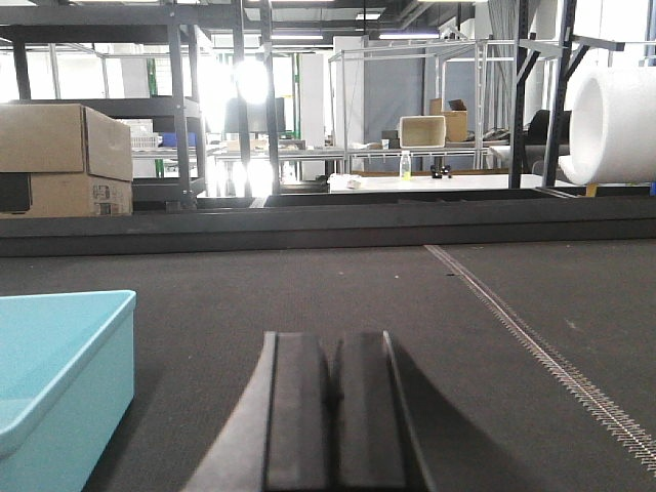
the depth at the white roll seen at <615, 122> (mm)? ~1150 mm
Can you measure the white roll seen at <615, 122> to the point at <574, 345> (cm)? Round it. ~79 cm
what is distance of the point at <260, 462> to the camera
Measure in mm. ~74 mm
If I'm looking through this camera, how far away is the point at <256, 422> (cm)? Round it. ~8 cm
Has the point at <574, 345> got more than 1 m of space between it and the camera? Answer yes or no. no
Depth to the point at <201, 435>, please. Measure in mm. ~408 mm
